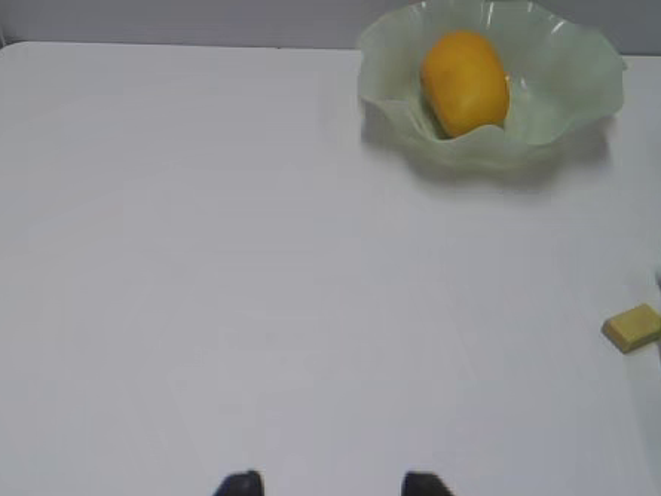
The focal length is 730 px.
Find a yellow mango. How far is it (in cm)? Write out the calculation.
Position in the image: (464, 73)
Opposite edges: (423, 91), (504, 71)
Span in the image = sqrt((504 - 423)^2 + (91 - 71)^2) = 83 px
Real span ≈ 6.5 cm
Depth = focal length * real span / span in the image = 730 * 6.5 / 83 = 57.2 cm
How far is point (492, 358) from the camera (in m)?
0.442
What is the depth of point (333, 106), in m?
0.620
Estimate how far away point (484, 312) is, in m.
0.466
